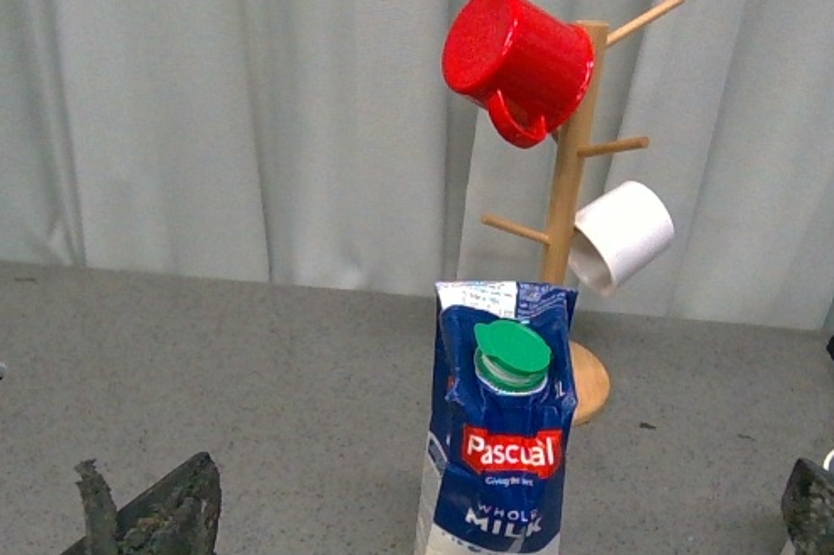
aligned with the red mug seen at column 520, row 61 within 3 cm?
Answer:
Nope.
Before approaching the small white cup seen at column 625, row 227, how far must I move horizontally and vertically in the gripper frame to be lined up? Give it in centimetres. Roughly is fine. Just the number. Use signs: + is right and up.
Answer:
+13, -10
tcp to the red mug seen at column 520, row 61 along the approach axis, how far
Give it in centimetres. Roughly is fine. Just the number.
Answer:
35
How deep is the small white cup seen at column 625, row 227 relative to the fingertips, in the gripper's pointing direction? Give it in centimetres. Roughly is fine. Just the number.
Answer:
41
